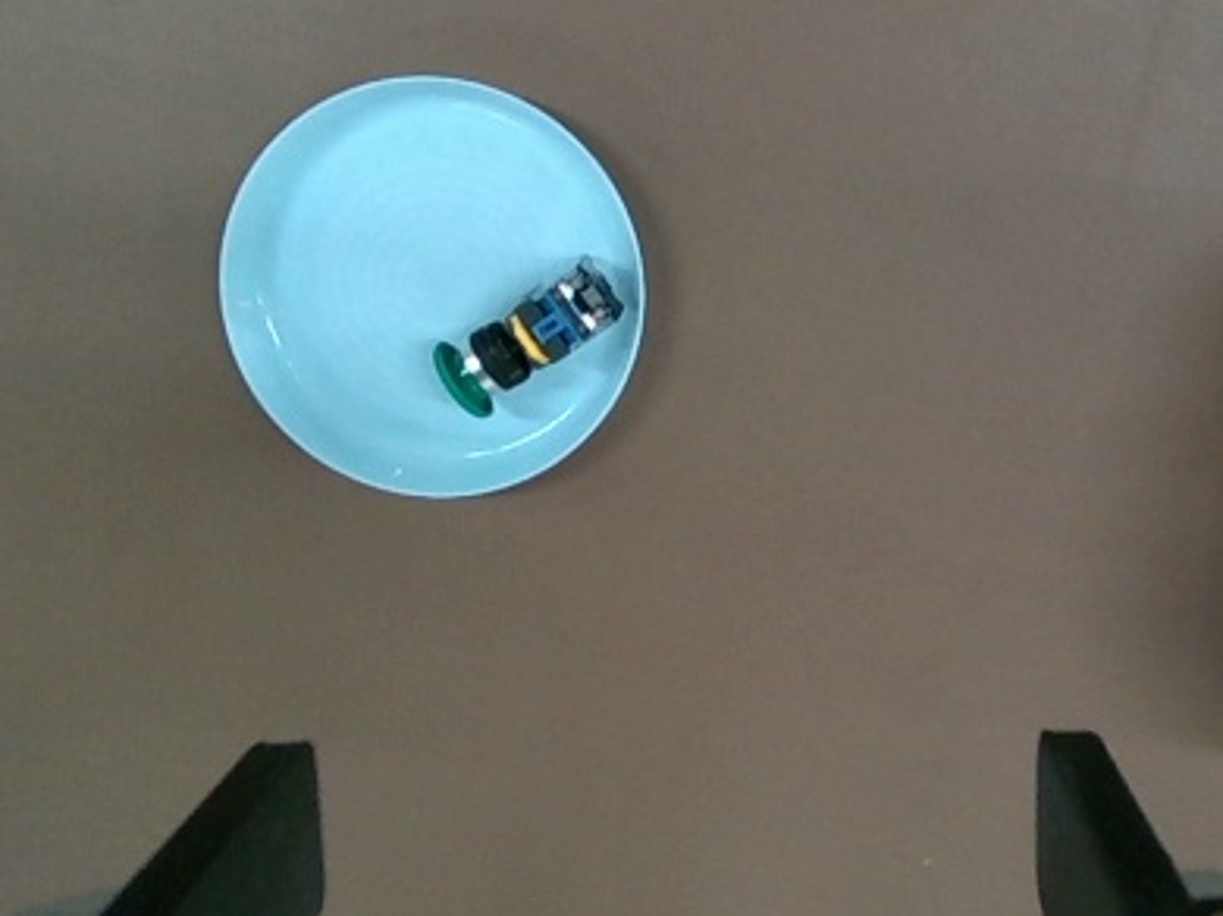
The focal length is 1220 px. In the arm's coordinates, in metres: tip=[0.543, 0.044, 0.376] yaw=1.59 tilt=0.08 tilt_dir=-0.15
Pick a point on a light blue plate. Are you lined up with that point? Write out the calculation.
Light blue plate: pixel (399, 218)
Where the gripper would land: (751, 291)
Error right in the picture ≈ -0.154 m
Error up in the picture ≈ 0.036 m
Picture right, in the arm's axes = (cos(yaw), sin(yaw)) = (cos(1.59), sin(1.59)) = (-0.019, 1.000)
Picture up, in the arm's axes = (-sin(yaw), cos(yaw)) = (-1.000, -0.019)
Move = error right * picture right + error up * picture up = -0.154 * (-0.019, 1.000) + 0.036 * (-1.000, -0.019) = (-0.033, -0.155) m
Target = tip + move = (0.543, 0.044) + (-0.033, -0.155) = (0.510, -0.111) m
Distance to move = sqrt((-0.033)^2 + (-0.155)^2) = 0.158 m
Lined up (within 0.02 m)? 0.158 >= 0.02, so no
